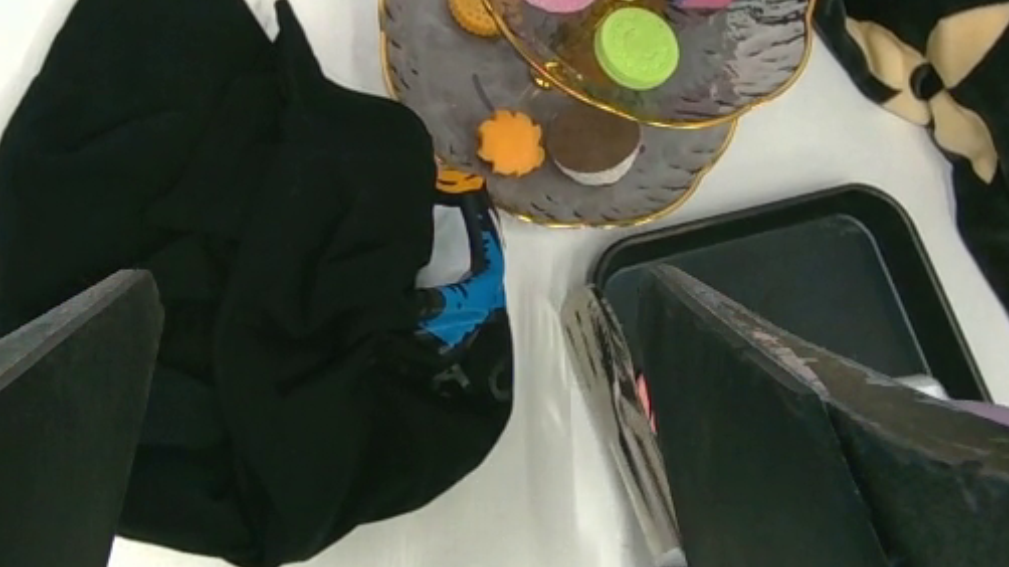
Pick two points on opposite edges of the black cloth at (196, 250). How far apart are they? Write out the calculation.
Actual size ≈ 30.4 cm
Opposite edges: (31, 83), (437, 495)
Size in pixels = √((437 - 31)² + (495 - 83)²) = 578 px
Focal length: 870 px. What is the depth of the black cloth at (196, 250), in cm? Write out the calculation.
Depth = focal length × actual size / size in pixels = 870 × 30.4 / 578 = 45.8 cm
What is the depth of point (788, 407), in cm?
9.0
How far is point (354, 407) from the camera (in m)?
0.40
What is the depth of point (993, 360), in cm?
57.7
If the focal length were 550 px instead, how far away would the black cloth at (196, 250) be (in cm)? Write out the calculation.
Depth = focal length × actual size / size in pixels = 550 × 30.4 / 578 = 28.9 cm
